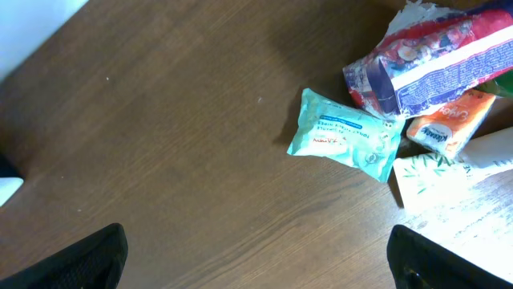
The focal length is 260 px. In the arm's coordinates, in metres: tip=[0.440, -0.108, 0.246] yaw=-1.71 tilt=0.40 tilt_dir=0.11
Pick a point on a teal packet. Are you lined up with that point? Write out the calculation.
Teal packet: at (341, 135)
Where the gripper would land: (275, 162)
Gap right in the picture ≈ 0.078 m
Gap up in the picture ≈ 0.037 m
Picture right, in the arm's axes = (cos(yaw), sin(yaw)) = (cos(-1.71), sin(-1.71)) = (-0.139, -0.990)
Picture up, in the arm's axes = (-sin(yaw), cos(yaw)) = (0.990, -0.139)
Move = gap right * picture right + gap up * picture up = 0.078 * (-0.139, -0.990) + 0.037 * (0.990, -0.139) = (0.026, -0.082) m
Goal = tip + move = (0.440, -0.108) + (0.026, -0.082) = (0.466, -0.190) m
Distance to move = sqrt(0.026^2 + (-0.082)^2) = 0.086 m
Lined up (within 0.02 m)? 0.086 >= 0.02, so no
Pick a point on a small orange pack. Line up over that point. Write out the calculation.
Small orange pack: at (442, 131)
Where the gripper would land: (275, 162)
Gap right in the picture ≈ 0.183 m
Gap up in the picture ≈ 0.042 m
Picture right, in the arm's axes = (cos(yaw), sin(yaw)) = (cos(-1.71), sin(-1.71)) = (-0.139, -0.990)
Picture up, in the arm's axes = (-sin(yaw), cos(yaw)) = (0.990, -0.139)
Move = gap right * picture right + gap up * picture up = 0.183 * (-0.139, -0.990) + 0.042 * (0.990, -0.139) = (0.016, -0.187) m
Goal = tip + move = (0.440, -0.108) + (0.016, -0.187) = (0.456, -0.295) m
Distance to move = sqrt(0.016^2 + (-0.187)^2) = 0.188 m
Already lined up (within 0.02 m)? 0.188 >= 0.02, so no
